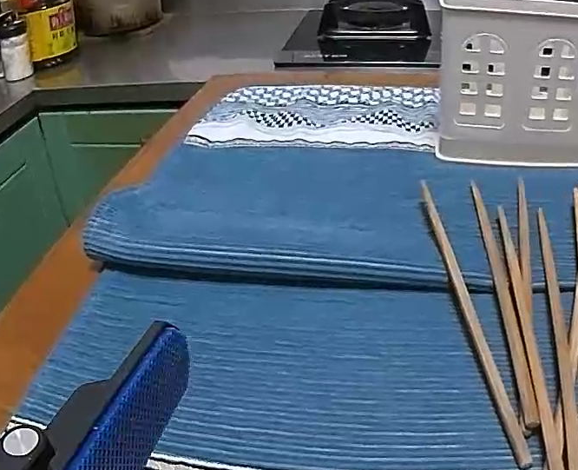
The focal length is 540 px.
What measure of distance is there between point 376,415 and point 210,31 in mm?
980

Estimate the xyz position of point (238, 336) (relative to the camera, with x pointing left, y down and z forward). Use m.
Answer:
(0.032, 0.062, 0.325)

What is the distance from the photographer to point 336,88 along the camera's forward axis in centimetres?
63.5

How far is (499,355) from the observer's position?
28.6 cm

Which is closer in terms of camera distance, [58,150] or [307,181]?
[307,181]

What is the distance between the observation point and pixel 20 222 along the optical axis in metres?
0.867

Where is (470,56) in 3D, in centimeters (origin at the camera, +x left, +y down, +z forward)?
(-14.8, -14.7, 40.7)

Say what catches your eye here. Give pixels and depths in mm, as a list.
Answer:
- gas hob (369,17): 918 mm
- white plastic utensil holder (543,93): 408 mm

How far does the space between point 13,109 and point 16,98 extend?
3.2cm

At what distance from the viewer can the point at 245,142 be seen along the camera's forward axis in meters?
0.532

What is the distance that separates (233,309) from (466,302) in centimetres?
14.6

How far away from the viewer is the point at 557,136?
1.395 feet

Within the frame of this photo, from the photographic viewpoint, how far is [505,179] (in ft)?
1.412

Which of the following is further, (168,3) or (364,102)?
(168,3)

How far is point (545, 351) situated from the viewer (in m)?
0.281

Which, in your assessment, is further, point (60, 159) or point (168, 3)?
point (168, 3)

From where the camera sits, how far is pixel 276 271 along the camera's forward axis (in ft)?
1.172

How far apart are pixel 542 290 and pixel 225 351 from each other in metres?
0.205
